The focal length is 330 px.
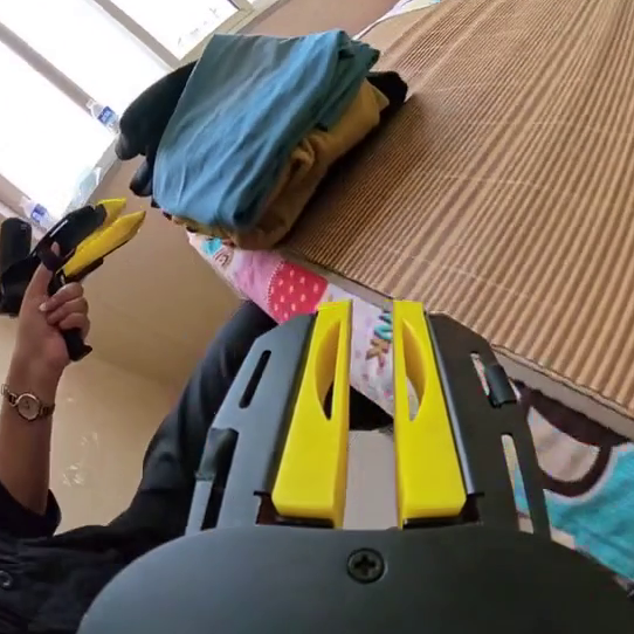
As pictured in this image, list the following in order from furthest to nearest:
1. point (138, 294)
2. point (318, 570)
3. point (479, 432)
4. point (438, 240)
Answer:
point (138, 294) → point (438, 240) → point (479, 432) → point (318, 570)

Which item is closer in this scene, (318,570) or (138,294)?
(318,570)

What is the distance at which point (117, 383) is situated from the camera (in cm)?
121.7

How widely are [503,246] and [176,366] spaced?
1524mm

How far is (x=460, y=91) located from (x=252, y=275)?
0.35m

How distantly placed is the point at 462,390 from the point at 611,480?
0.12 metres

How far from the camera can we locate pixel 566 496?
0.406 feet

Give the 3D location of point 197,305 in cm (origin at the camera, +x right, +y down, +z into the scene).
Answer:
(-52.2, -4.7, 138.7)

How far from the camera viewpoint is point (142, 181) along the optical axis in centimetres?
53.0

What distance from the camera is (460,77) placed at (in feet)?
1.09

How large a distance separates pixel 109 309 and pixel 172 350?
33.8cm

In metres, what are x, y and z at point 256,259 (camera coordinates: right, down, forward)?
(-0.080, -0.075, 0.425)

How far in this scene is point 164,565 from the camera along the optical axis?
0.05m

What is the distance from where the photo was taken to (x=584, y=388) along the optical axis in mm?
128

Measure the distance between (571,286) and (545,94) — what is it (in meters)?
0.23

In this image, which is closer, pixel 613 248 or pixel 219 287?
pixel 613 248

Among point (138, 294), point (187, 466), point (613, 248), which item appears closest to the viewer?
point (613, 248)

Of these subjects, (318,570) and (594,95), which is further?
(594,95)

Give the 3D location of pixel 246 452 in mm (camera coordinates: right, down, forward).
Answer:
(-17, 31, 71)

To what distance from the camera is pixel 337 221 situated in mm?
338

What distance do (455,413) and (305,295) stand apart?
0.830 feet

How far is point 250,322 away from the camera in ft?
1.34

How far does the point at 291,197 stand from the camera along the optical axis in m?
0.33
